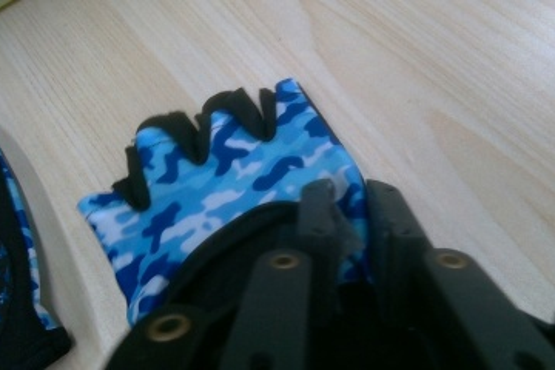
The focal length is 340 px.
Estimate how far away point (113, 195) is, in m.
0.105
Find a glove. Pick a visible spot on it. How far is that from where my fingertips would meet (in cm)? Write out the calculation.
Where the fingertips would meet: pixel (341, 204), depth: about 11.2 cm
Glove: pixel (215, 170), depth: about 10.5 cm
Forward = object depth - fingertip depth = 10.5 - 11.2 = -0.7 cm
Right of the fingertips: about -4.0 cm
Down from the fingertips: about -1.1 cm
Straight-line distance = sqrt(forward^2 + right^2 + down^2) = sqrt((-0.7)^2 + (-4.0)^2 + (-1.1)^2) = 4.2 cm
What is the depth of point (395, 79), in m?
0.136
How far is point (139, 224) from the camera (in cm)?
9.7
